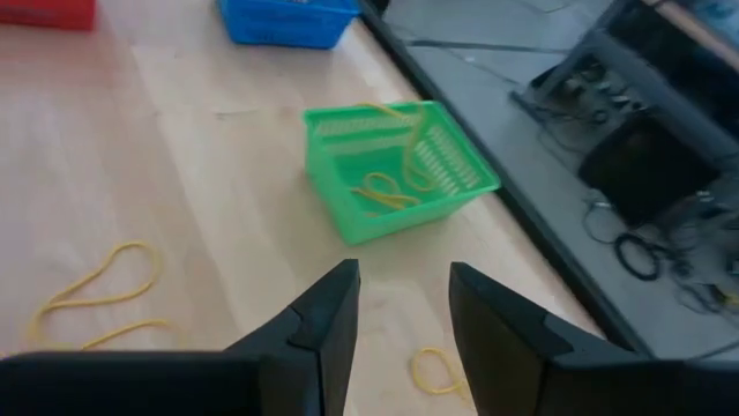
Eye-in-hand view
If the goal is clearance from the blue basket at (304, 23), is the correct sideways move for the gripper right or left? right
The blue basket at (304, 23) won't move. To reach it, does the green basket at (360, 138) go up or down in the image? up
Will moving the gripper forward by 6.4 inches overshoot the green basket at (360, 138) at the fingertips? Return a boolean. false
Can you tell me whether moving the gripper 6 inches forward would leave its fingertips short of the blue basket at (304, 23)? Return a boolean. true
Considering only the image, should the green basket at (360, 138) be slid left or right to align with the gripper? right
